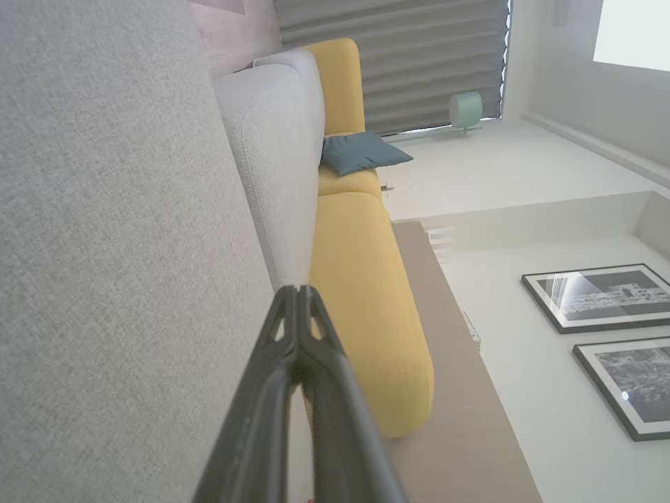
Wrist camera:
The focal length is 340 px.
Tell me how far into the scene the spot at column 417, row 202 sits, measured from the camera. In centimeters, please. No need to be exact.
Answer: About 229cm.
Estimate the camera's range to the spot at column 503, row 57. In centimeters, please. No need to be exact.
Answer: Close to 346cm.
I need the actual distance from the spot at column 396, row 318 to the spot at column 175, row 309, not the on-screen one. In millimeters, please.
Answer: Estimated: 805mm.
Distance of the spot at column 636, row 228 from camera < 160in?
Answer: yes
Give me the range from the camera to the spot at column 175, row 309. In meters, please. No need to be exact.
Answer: The depth is 0.22m.
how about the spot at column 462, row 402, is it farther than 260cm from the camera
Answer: no
